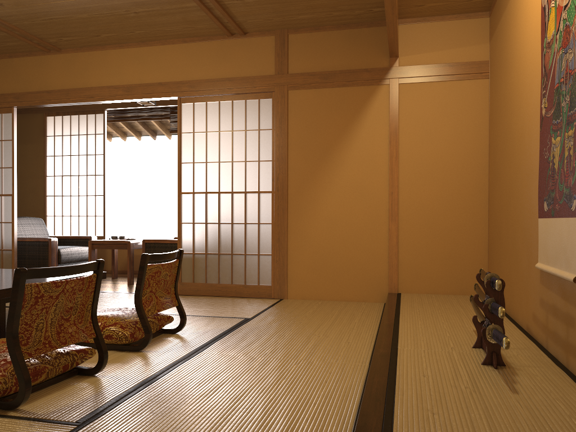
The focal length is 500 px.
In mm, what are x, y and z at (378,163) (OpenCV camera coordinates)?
(808, -552, 4436)

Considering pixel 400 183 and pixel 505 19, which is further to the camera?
pixel 400 183

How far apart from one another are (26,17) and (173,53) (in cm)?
129

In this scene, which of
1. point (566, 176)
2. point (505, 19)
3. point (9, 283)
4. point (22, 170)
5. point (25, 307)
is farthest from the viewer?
point (22, 170)

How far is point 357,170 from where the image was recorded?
448 centimetres

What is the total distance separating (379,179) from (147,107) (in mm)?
3834

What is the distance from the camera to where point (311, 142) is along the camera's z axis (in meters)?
4.58

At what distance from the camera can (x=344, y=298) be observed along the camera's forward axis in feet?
14.8

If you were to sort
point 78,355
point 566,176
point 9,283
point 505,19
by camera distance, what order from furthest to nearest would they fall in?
point 505,19 → point 9,283 → point 78,355 → point 566,176

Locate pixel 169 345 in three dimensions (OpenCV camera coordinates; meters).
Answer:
(-0.69, 0.70, 2.91)

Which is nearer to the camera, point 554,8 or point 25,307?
point 25,307

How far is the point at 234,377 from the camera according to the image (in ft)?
7.62

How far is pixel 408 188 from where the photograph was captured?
4.38 m

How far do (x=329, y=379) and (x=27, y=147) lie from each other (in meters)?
6.62

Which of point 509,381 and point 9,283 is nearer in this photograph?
point 509,381

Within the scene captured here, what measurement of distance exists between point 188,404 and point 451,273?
2.96 meters

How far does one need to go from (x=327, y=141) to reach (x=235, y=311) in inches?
68.6

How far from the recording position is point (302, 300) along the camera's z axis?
181 inches

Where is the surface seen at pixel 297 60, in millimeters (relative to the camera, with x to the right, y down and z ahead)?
(86, -1527, 4601)

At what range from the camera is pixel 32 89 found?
5254 mm

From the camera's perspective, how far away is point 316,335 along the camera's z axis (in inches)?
125

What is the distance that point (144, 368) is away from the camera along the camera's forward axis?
8.05 ft

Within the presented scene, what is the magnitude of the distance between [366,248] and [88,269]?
108 inches
